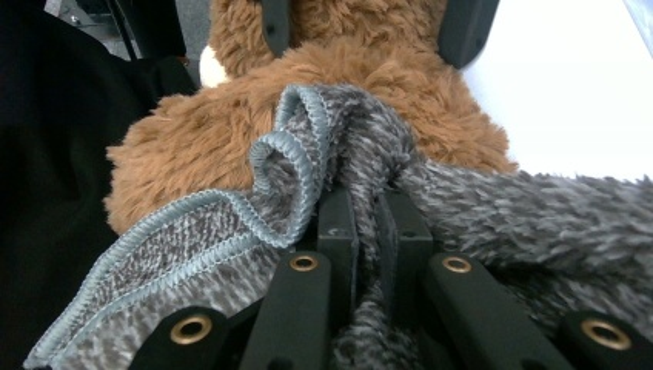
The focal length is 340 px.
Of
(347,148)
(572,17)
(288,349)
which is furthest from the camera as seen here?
(572,17)

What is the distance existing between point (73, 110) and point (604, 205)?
1.042ft

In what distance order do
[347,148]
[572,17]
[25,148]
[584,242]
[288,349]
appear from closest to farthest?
[288,349], [584,242], [347,148], [25,148], [572,17]

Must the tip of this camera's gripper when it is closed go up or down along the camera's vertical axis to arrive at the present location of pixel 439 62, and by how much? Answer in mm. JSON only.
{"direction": "up", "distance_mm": 66}

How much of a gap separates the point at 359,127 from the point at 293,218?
33mm

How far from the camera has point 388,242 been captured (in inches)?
3.14

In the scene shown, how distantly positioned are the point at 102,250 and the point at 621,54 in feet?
1.31

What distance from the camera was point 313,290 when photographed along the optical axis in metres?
0.06

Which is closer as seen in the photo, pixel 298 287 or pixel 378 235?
pixel 298 287

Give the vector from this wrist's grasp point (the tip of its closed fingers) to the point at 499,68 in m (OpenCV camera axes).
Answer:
(0.117, -0.091, 0.130)

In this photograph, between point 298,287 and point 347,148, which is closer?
point 298,287

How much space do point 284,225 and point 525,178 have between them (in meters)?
0.06

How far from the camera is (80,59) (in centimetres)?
27.9

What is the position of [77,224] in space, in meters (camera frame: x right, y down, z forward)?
(-0.170, 0.027, 0.227)

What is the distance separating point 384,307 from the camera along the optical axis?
0.268 feet

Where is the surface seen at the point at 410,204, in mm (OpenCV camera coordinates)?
(22, 5, 87)

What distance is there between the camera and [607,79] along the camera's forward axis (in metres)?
0.24

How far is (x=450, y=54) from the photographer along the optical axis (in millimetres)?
136

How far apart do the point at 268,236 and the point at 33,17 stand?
31.1cm

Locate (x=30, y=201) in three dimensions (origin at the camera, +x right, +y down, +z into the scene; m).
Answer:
(-0.194, 0.011, 0.217)

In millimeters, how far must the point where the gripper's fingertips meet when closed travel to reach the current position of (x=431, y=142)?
38

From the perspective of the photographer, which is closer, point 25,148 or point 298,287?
point 298,287

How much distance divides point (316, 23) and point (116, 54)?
1242mm

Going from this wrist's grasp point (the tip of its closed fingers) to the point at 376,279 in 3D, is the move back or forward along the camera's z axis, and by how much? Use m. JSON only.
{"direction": "back", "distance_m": 0.025}

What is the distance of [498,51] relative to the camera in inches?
9.77

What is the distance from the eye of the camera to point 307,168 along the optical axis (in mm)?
86

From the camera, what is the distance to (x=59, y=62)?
26.3cm
